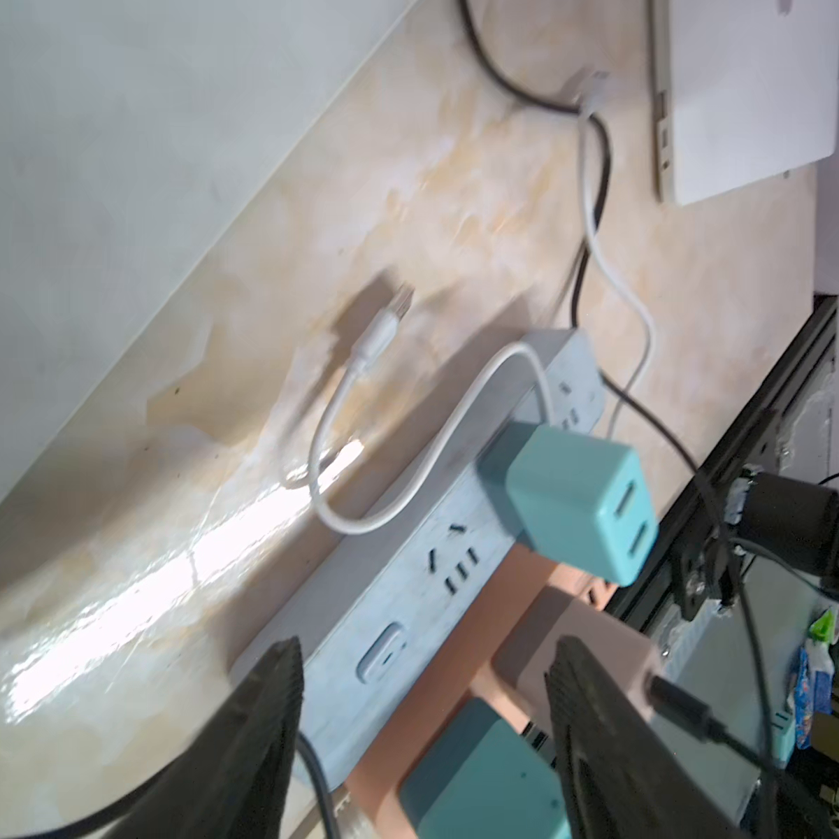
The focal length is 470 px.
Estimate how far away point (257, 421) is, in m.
0.138
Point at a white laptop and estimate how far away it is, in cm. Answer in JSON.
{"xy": [744, 56], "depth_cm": 28.6}
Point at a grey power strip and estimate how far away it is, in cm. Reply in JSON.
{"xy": [380, 604], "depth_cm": 14.3}
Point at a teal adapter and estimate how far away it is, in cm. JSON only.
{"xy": [566, 487], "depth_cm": 14.0}
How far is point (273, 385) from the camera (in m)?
0.140
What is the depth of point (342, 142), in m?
0.143
